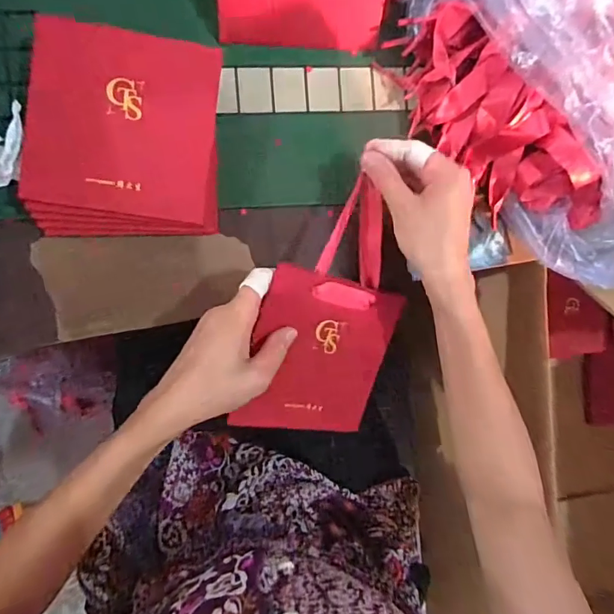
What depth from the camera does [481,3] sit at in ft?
1.125

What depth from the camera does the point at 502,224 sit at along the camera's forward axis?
0.438 m

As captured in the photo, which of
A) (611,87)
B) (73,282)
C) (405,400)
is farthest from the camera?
(405,400)

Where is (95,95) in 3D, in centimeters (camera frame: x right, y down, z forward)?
(-16.4, -16.4, 35.0)

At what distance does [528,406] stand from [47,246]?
19.85 inches

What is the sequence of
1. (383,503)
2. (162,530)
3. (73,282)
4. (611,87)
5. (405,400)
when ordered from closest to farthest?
(611,87) → (73,282) → (162,530) → (383,503) → (405,400)

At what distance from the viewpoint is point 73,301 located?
1.279 ft

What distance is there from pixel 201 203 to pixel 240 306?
0.095 m

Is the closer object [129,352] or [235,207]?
[235,207]

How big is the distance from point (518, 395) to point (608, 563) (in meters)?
0.639

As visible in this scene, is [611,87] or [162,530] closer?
[611,87]

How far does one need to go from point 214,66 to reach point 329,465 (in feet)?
1.340

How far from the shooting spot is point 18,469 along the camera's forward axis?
34.36 inches

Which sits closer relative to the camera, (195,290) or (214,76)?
(214,76)

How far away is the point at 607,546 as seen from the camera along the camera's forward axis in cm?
88.1

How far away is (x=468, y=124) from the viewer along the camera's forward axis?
1.288 ft

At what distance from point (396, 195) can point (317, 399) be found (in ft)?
0.622

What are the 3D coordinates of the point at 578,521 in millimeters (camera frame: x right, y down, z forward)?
(547, 432, 926)

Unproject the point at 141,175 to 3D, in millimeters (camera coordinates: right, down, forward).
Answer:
(-132, -105, 363)

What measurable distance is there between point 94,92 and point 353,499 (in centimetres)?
44.8

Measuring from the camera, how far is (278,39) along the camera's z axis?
0.399 m

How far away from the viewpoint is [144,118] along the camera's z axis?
359 mm

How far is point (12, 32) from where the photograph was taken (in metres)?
0.376
